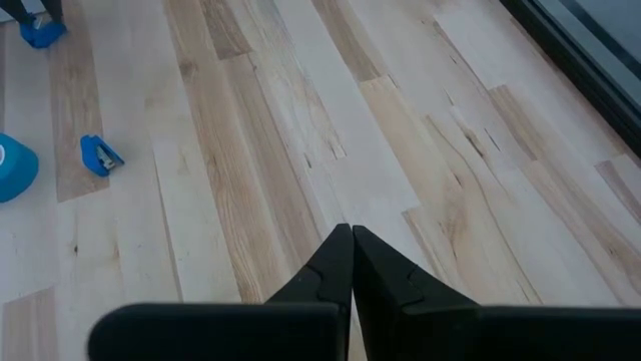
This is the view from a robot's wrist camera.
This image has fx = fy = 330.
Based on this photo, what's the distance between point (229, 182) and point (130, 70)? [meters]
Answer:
0.183 m
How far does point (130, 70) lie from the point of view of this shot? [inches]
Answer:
14.1 in
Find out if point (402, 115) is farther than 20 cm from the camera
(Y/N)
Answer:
Y
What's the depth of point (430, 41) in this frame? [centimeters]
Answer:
38.4 cm
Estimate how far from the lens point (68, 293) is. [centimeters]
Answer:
26.3 cm
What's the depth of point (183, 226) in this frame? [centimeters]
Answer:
28.8 cm
